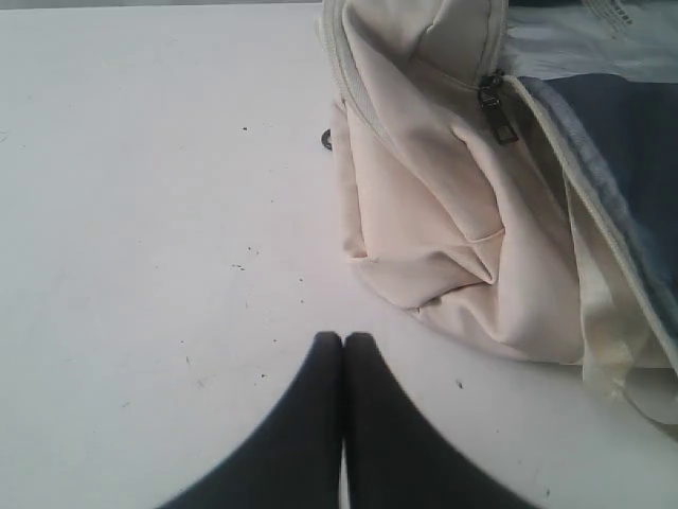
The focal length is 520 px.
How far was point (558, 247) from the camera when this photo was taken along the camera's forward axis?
8.72 inches

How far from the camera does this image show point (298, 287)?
30.7 centimetres

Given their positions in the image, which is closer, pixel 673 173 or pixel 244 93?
pixel 673 173

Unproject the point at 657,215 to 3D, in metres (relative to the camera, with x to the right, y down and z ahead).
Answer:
(0.136, -0.006, 0.224)

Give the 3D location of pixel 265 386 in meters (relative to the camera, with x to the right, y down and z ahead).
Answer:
(-0.036, 0.077, 0.259)

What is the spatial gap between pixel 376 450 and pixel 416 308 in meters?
0.21

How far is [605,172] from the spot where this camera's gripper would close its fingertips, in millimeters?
136

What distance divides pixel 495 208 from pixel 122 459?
0.20 m

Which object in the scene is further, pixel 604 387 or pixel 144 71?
pixel 144 71

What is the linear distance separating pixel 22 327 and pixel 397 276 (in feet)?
0.68

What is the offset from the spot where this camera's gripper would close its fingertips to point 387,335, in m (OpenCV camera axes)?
(0.025, 0.025, 0.163)

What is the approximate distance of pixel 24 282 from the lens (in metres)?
0.31

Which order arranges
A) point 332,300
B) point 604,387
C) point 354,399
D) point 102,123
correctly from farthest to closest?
point 102,123
point 332,300
point 604,387
point 354,399

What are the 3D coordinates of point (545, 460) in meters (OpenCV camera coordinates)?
(0.092, 0.102, 0.233)

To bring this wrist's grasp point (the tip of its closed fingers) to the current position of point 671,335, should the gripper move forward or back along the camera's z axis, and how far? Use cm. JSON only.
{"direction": "forward", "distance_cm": 4.7}

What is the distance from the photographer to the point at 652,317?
16.9 cm

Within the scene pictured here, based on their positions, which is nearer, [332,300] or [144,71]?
[332,300]

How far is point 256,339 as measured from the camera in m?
0.28

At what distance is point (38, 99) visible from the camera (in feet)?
1.56

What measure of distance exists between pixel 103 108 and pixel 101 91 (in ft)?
0.11

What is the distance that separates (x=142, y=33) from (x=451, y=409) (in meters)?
0.52

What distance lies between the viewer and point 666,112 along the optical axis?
0.26 meters

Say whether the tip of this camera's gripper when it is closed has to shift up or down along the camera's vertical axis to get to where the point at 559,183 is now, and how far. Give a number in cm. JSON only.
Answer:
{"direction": "up", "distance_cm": 5.2}

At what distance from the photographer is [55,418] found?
0.25 metres

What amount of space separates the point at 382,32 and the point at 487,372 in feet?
0.57

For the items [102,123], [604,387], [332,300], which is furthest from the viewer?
[102,123]

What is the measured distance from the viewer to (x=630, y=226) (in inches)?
7.29
